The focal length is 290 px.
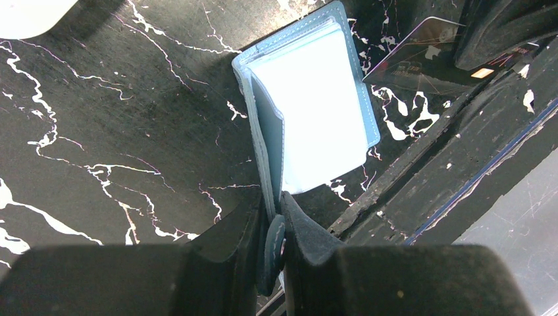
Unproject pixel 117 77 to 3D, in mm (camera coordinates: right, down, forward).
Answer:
(-84, -45, 152)

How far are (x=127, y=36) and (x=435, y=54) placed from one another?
0.172 metres

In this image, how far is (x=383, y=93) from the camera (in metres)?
0.205

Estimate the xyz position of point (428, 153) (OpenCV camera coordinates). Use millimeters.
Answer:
(138, -7, 251)

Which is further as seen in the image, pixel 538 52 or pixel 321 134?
pixel 538 52

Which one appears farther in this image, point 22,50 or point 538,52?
point 538,52

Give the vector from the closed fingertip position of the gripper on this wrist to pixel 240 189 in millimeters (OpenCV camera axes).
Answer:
(-22, 3, 56)

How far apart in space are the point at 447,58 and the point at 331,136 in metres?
0.081

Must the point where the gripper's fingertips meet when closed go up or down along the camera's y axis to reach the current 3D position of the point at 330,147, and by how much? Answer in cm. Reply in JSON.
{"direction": "up", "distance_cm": 2.6}

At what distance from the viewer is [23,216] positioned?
169 mm

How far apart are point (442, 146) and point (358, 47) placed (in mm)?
133

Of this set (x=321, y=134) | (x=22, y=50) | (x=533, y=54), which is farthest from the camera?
(x=533, y=54)

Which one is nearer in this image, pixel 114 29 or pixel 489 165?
pixel 114 29

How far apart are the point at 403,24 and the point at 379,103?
0.176ft

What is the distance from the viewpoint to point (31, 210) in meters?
0.169

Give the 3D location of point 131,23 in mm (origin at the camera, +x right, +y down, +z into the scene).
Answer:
(-72, -70, 143)

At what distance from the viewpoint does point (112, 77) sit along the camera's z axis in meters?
0.151

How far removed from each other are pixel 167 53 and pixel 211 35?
0.026m

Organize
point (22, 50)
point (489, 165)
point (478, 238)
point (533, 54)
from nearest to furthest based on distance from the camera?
point (22, 50)
point (533, 54)
point (489, 165)
point (478, 238)

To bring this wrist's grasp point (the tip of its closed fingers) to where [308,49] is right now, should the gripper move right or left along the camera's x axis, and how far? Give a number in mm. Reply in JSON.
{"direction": "right", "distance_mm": 22}

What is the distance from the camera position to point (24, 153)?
6.09 inches

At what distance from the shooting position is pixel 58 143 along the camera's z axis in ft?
0.516

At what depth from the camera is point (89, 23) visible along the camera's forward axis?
0.453ft

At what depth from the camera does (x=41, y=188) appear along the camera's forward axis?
165mm

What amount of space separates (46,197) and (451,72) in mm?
261

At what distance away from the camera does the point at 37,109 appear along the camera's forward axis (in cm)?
14.7

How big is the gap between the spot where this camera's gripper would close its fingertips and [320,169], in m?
0.062
